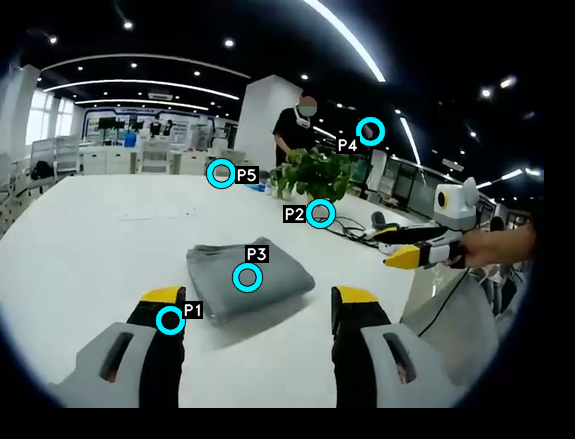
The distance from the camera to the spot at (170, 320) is 6 centimetres.
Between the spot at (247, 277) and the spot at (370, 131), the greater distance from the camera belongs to the spot at (370, 131).
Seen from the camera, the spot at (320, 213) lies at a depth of 84 centimetres.
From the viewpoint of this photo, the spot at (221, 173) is 281 centimetres away.
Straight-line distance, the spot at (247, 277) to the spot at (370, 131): 224 centimetres.
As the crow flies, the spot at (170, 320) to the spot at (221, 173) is 290 centimetres.
